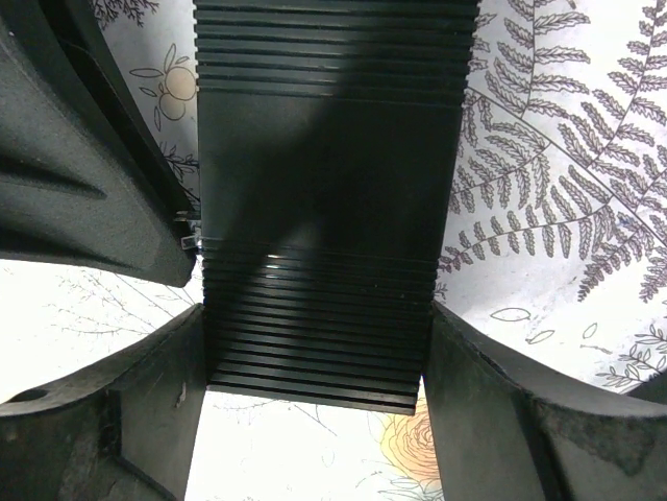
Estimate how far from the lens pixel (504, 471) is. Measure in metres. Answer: 0.077 metres
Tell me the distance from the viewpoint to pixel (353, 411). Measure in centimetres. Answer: 17.2 centimetres
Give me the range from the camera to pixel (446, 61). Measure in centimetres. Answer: 10.4 centimetres
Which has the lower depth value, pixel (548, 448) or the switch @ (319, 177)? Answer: pixel (548, 448)
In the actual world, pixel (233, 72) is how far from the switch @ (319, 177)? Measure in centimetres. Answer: 3.3 centimetres
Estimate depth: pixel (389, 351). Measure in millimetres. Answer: 129 millimetres
